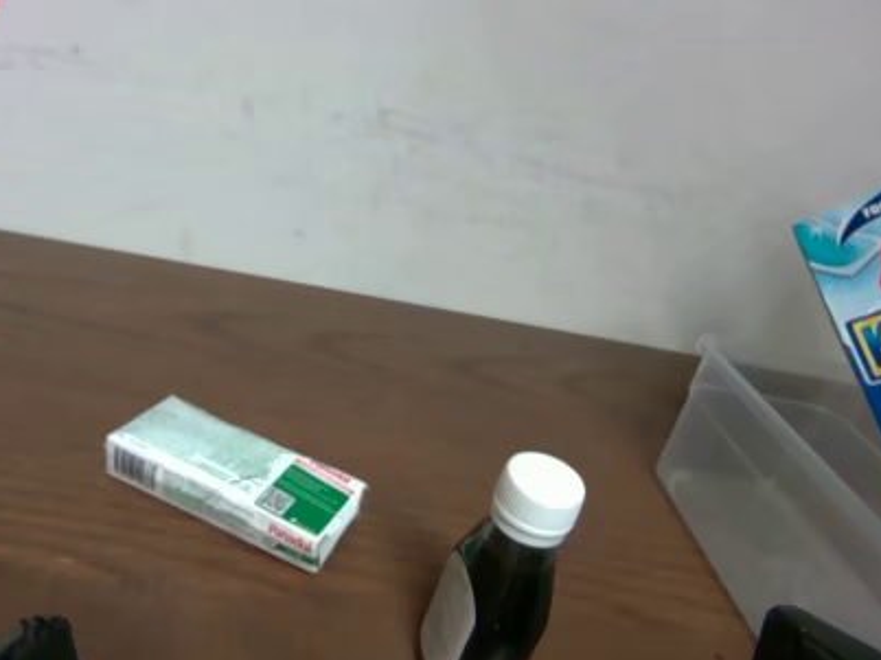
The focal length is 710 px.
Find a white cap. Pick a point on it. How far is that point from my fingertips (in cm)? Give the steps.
Where the fingertips would meet: pixel (391, 647), depth ~ 9.5 cm
White cap: pixel (538, 496), depth ~ 24.3 cm
Ahead = object depth - fingertip depth = 24.3 - 9.5 = 14.8 cm
Right of the fingertips ~ 4.8 cm
Down from the fingertips ~ 0.1 cm
Straight-line distance = sqrt(ahead**2 + right**2 + down**2) = sqrt(14.8**2 + 4.8**2 + 0.1**2) = 15.6 cm
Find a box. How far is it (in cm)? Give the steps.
Location: (270, 494)
Edge pixels: (122, 427), (345, 530)
Span in the image = sqrt((345 - 122)**2 + (530 - 427)**2) = 246 px
Real span ~ 12.3 cm
Distance from the camera = focal length * real span / span in the image = 710 * 12.3 / 246 = 35.5 cm
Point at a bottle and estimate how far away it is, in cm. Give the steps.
Location: (489, 606)
Edge pixels: (445, 565), (548, 606)
Span in the image = sqrt((548 - 445)**2 + (606 - 565)**2) = 111 px
Real span ~ 4.2 cm
Distance from the camera = focal length * real span / span in the image = 710 * 4.2 / 111 = 26.9 cm
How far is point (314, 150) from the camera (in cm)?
55.1
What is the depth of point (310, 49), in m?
0.511
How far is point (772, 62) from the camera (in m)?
0.547
